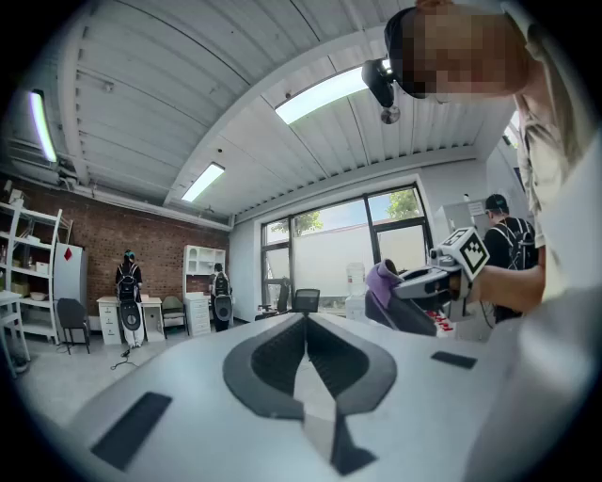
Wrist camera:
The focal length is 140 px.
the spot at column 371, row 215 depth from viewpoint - 239 cm
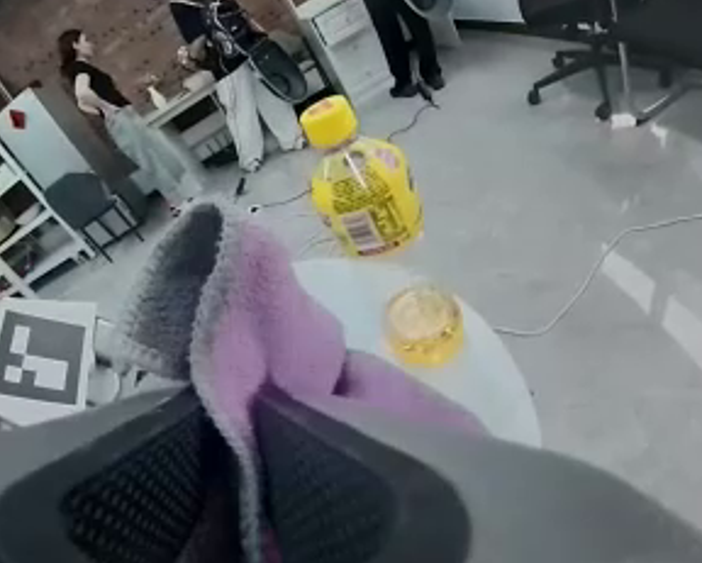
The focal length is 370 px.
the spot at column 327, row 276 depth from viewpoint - 43 cm
